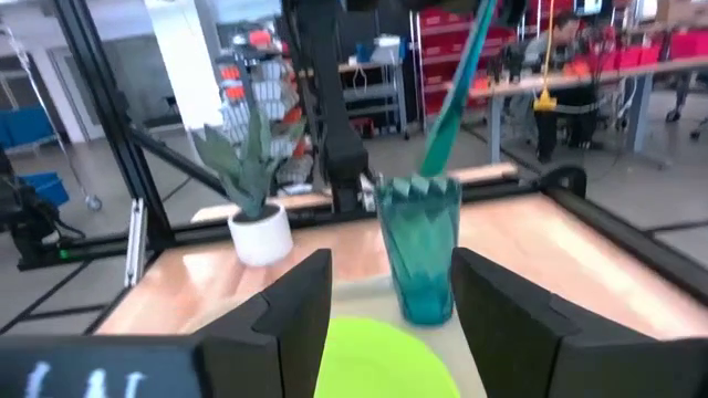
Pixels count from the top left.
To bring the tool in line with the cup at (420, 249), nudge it right.
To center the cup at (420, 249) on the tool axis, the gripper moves 5.4 centimeters right and 11.8 centimeters down.
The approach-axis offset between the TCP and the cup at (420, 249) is 22.6 centimeters.
